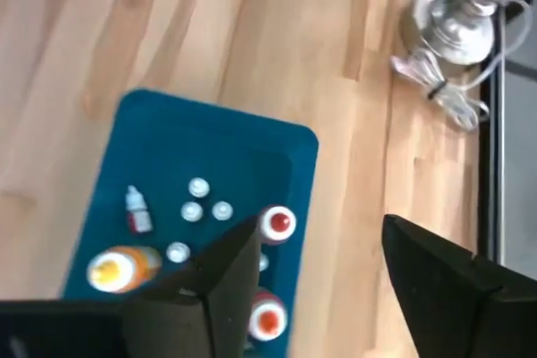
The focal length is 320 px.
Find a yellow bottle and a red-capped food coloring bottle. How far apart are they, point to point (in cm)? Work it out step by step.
Yellow bottle: pixel (123, 267), depth ≈ 23.5 cm
Red-capped food coloring bottle: pixel (141, 227), depth ≈ 30.9 cm
Offset in the image plane ≈ 2.9 cm
Depth offset = 30.9 − 23.5 = 7.4 cm
Total distance = √(offset in the image plane² + depth offset²) = √(2.9² + 7.4²) = 7.9 cm
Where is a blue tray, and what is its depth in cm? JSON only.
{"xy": [181, 139], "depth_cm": 35.1}
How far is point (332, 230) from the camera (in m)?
0.37
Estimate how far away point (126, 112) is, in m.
0.29
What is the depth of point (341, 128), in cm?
40.2
